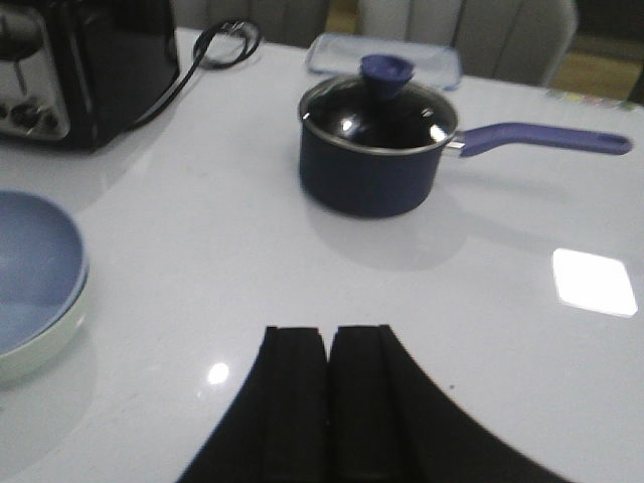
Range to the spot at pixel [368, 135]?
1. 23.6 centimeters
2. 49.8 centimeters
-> 2
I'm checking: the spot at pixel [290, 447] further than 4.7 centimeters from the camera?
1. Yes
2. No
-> 1
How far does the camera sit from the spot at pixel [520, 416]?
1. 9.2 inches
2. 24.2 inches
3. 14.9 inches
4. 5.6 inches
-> 3
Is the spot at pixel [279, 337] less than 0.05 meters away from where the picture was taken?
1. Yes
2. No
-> 2
